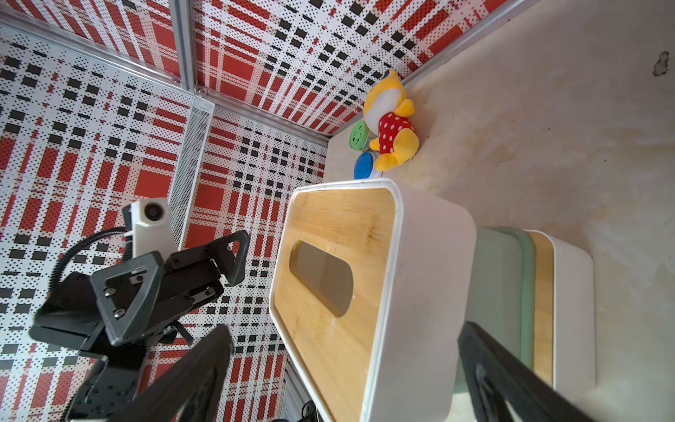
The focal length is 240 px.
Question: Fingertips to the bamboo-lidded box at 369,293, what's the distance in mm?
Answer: 28 millimetres

